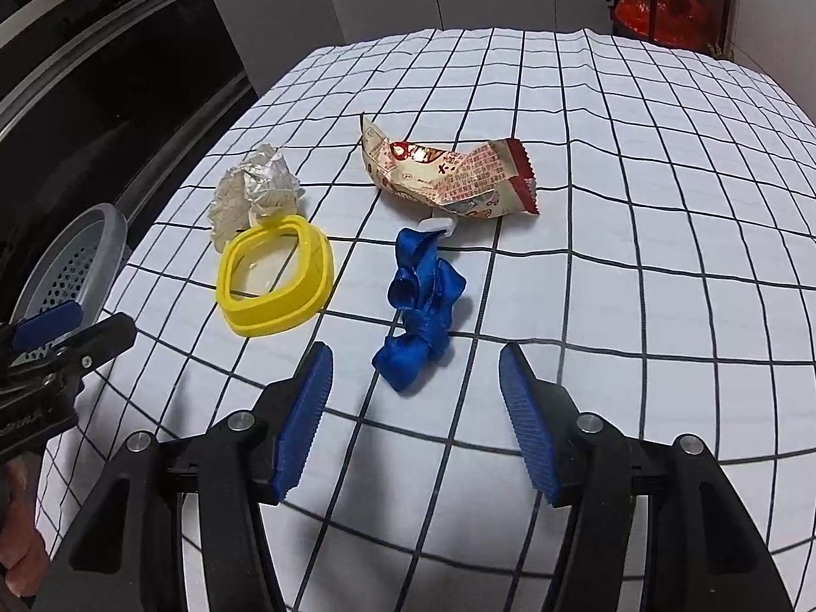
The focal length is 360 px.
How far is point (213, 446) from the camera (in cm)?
6.4
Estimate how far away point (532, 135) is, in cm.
22.9
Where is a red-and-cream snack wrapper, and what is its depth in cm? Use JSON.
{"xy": [490, 181], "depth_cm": 17.0}
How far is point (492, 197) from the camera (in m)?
0.172
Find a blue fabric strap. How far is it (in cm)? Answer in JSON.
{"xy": [424, 288], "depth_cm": 15.2}
